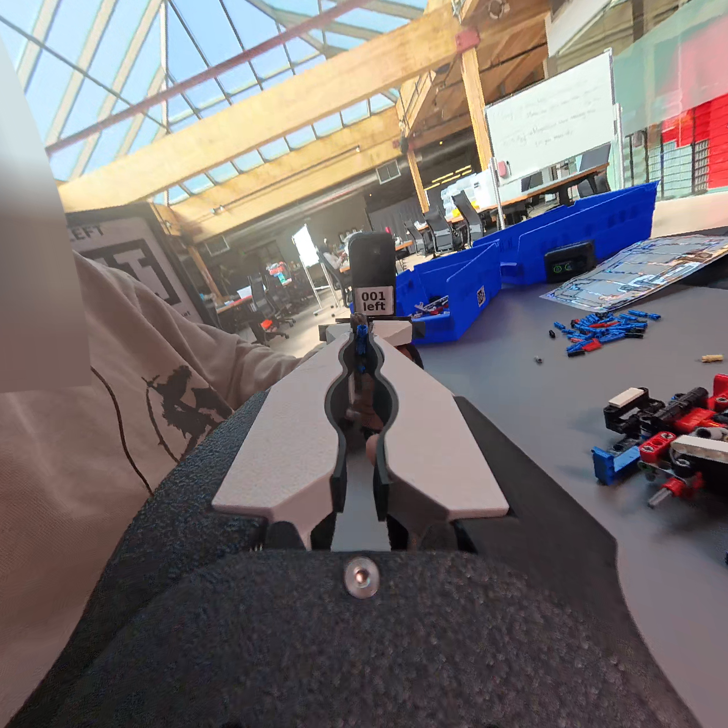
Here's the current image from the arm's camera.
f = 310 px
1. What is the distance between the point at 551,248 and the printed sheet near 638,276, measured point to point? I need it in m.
0.196 metres
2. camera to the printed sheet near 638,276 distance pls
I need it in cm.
43.0 centimetres
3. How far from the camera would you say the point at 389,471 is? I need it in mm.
72 millimetres
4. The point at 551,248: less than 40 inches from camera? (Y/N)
Y
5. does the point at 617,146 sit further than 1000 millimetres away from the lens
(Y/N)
Y
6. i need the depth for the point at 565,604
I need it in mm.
50 millimetres
